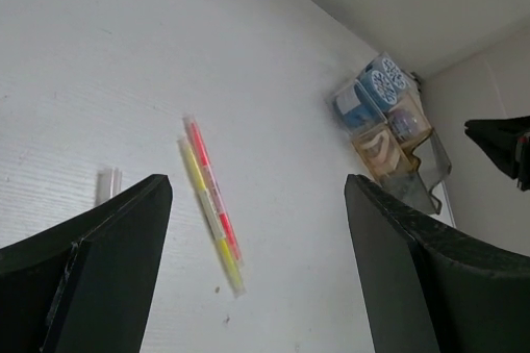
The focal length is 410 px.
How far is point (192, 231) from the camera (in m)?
0.354
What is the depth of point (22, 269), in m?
0.065
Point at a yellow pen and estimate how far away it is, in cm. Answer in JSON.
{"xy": [192, 164], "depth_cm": 37.8}
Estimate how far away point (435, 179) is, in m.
0.674
